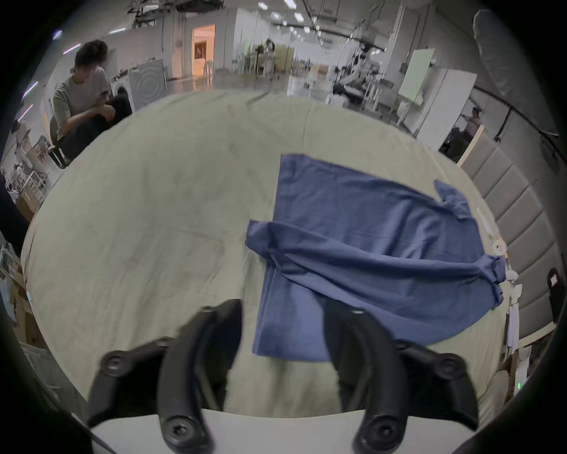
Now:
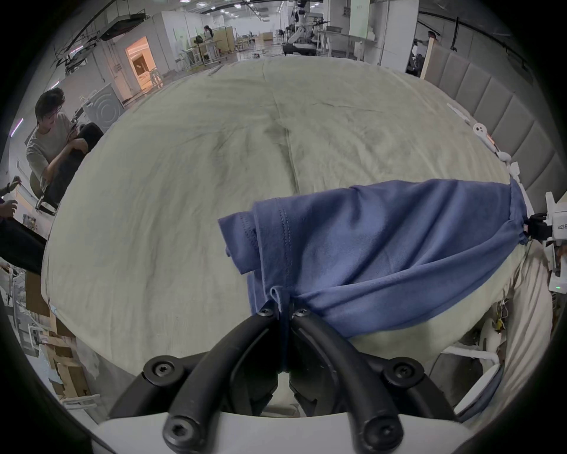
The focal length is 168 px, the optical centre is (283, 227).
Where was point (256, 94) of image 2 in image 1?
[282, 176]
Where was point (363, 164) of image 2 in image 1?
hidden
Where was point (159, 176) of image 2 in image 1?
[140, 275]
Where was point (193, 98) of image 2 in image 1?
[213, 137]
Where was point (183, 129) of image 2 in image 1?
[180, 202]
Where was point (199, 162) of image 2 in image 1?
[182, 290]
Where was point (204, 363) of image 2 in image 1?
on the gripper
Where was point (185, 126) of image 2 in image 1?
[184, 196]
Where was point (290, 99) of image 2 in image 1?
[320, 208]
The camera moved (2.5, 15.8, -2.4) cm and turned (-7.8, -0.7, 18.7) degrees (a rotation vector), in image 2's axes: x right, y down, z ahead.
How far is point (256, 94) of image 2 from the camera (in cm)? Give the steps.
Same point in image 1: (282, 176)
Lens distortion: too large to triangulate
Estimated depth ≈ 26.6 cm
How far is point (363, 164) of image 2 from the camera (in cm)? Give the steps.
Same point in image 1: hidden, so can't triangulate
Estimated depth ≈ 17.0 cm
